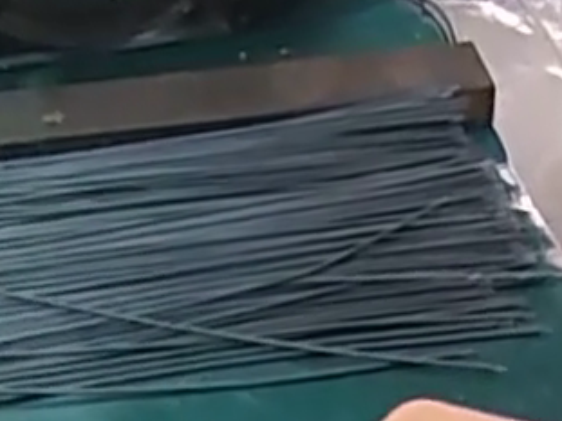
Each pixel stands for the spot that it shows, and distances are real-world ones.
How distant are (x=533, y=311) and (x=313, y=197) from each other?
7.1cm

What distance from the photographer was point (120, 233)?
1.139ft

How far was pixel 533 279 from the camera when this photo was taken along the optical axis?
0.335 metres

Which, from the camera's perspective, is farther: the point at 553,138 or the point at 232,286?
the point at 553,138

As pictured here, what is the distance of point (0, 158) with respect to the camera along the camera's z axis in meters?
0.375

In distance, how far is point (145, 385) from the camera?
312 mm

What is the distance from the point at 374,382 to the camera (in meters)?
0.311

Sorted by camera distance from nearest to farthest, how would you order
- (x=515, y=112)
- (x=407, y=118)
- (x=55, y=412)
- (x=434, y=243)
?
(x=55, y=412) < (x=434, y=243) < (x=407, y=118) < (x=515, y=112)

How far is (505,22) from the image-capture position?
71.4 centimetres

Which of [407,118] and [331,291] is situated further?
[407,118]

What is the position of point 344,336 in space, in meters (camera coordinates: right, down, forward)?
(0.017, 0.034, 0.322)

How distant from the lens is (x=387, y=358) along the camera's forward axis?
0.317 metres

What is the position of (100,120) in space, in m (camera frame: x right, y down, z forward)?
(-0.057, -0.028, 0.383)

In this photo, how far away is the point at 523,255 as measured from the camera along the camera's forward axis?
340mm

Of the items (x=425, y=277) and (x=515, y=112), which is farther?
(x=515, y=112)

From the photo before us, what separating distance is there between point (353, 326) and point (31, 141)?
123 millimetres

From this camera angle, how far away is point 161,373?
314mm

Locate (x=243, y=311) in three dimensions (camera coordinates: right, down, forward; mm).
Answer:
(-10, 27, 326)

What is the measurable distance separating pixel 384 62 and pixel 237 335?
0.121 metres

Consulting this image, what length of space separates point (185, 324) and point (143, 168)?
0.218 ft

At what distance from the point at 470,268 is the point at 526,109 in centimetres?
39.4

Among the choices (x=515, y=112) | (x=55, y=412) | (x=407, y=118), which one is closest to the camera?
(x=55, y=412)
